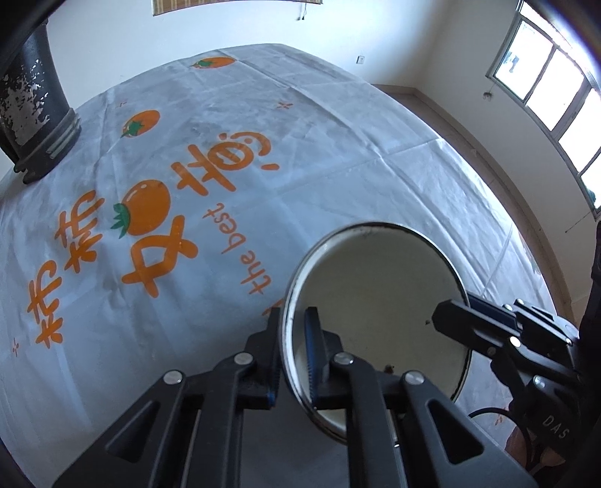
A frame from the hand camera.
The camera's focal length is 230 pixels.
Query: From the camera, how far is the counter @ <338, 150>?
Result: Somewhere near 0.204 m.
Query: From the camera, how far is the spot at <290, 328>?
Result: Somewhere near 0.085 m.
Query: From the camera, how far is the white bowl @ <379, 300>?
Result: Somewhere near 0.123 m.
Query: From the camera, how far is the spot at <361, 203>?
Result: Somewhere near 0.178 m.
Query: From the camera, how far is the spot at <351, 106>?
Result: Somewhere near 0.253 m.
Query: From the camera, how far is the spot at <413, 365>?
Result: Somewhere near 0.113 m.
